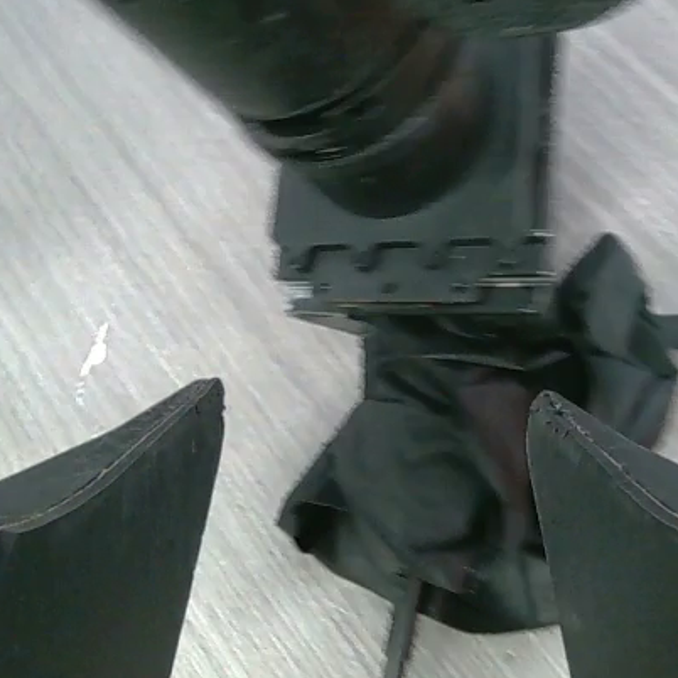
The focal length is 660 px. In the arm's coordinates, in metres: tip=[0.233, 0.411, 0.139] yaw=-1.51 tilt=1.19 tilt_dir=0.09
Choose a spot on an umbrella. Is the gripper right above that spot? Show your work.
Umbrella: pixel (473, 484)
Spot straight below the gripper: (390, 445)
Error right in the image ≈ 0.027 m
Error up in the image ≈ -0.013 m
Image right, in the arm's axes = (cos(yaw), sin(yaw)) = (cos(-1.51), sin(-1.51)) = (0.061, -0.998)
Image up, in the arm's axes = (-sin(yaw), cos(yaw)) = (0.998, 0.061)
Move = error right × image right + error up × image up = 0.027 × (0.061, -0.998) + (-0.013) × (0.998, 0.061) = (-0.011, -0.028) m
Target = tip + move = (0.233, 0.411) + (-0.011, -0.028) = (0.222, 0.383) m
Distance to move = √((-0.011)² + (-0.028)²) = 0.030 m
Lined up (within 0.02 m)? 0.030 ≥ 0.02, so no
